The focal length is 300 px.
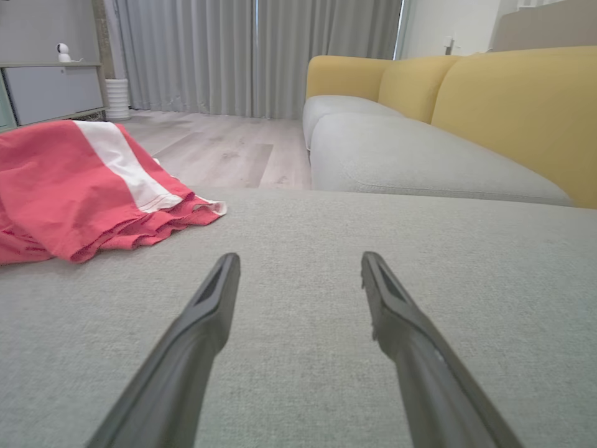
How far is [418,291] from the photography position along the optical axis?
24.8 cm

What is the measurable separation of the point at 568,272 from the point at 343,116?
124.9 cm

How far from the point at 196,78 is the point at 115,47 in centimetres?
84.1

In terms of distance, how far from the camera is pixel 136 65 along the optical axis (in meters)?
3.44

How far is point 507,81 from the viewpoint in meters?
1.02

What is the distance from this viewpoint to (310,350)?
0.20 m

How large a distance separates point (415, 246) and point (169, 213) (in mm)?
262

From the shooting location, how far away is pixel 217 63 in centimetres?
343.9

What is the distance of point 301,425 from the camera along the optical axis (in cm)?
15.8

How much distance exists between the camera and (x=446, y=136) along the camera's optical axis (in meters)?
1.08

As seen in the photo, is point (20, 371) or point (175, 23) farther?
point (175, 23)

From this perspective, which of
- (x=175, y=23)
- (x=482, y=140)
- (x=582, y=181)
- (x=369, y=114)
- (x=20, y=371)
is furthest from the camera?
(x=175, y=23)

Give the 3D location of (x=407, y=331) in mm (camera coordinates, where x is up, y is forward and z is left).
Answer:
(-26, 73, -26)

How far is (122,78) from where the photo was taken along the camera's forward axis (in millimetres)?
3366

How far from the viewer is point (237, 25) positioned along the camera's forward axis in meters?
3.28

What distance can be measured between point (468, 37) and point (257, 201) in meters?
2.15

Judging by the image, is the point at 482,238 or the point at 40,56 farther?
the point at 40,56

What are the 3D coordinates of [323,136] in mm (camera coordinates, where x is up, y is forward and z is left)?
(352, 1244, -100)

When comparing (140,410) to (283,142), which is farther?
(283,142)

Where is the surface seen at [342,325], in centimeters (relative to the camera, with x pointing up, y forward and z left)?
(-7.3, 21.4, -3.2)

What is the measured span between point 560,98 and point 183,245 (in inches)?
40.16

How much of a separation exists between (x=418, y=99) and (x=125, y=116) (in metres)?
2.68

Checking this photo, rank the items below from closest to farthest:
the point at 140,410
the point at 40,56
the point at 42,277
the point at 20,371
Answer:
the point at 140,410 < the point at 20,371 < the point at 42,277 < the point at 40,56
